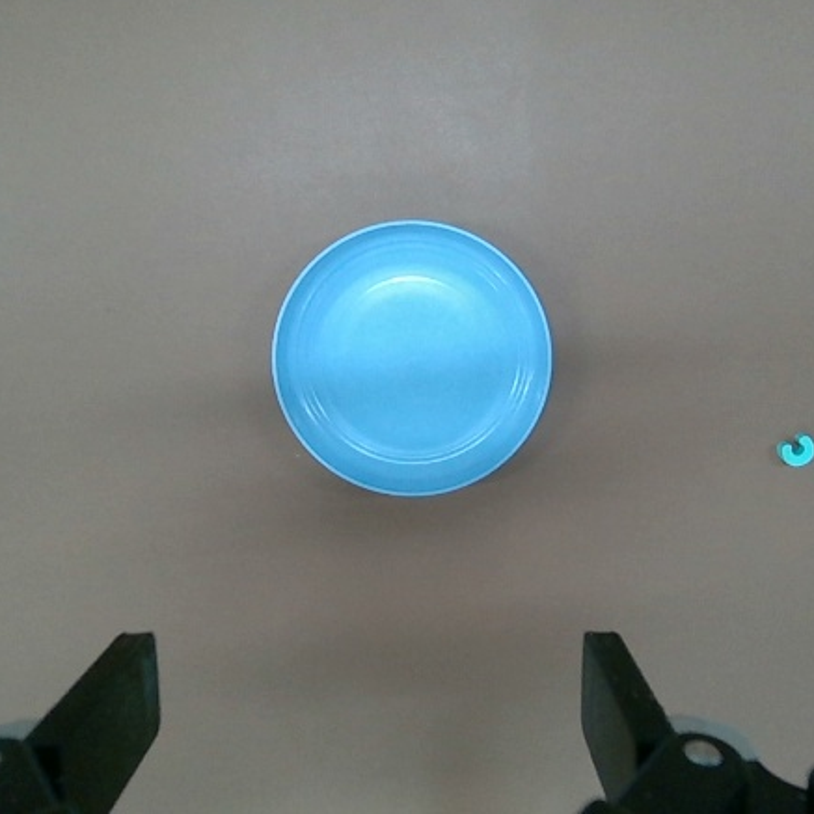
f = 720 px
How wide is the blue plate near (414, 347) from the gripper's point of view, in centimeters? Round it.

Close to 20 centimeters.

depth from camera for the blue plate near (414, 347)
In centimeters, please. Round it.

Roughly 52 centimeters from the viewpoint.

